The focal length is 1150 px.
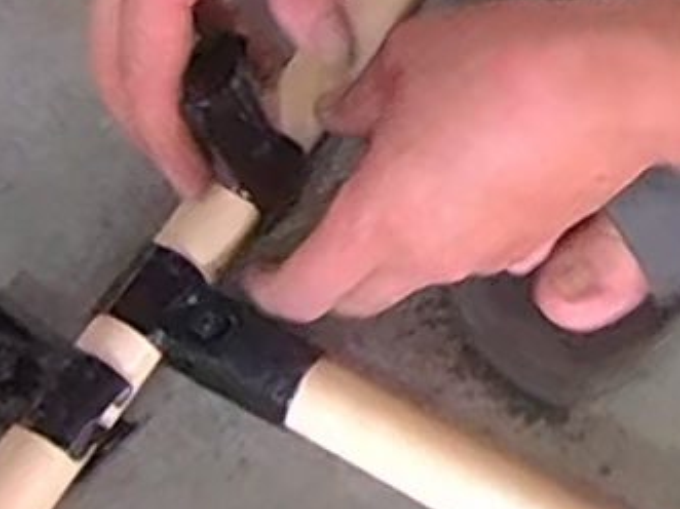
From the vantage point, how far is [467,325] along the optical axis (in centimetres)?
44.0

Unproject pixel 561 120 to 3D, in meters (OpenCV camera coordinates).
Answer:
(0.066, -0.040, 0.341)

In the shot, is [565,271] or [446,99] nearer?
[446,99]

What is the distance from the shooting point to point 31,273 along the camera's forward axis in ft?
1.487

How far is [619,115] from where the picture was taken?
33.2 centimetres

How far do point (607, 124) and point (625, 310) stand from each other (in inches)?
4.11

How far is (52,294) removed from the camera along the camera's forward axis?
1.479 feet

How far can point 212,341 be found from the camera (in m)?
0.401

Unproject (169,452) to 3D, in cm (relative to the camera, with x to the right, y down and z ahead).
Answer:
(-6.2, 7.2, 42.2)

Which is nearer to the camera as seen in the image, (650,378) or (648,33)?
(648,33)

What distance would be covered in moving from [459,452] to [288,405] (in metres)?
0.061

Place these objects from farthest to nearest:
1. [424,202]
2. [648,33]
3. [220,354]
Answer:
[220,354] > [424,202] > [648,33]

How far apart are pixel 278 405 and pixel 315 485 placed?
0.039m

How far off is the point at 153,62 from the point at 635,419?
0.218 metres

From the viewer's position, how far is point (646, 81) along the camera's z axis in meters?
0.322

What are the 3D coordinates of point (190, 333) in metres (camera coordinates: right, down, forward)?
(-0.052, 0.028, 0.404)

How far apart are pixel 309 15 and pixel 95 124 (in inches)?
5.06

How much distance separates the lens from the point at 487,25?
356mm

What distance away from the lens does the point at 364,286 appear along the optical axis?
1.283 feet

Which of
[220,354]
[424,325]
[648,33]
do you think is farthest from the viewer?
[424,325]

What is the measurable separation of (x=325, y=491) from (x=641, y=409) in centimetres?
12.3

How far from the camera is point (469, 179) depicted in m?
0.354

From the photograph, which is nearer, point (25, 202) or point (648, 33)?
point (648, 33)
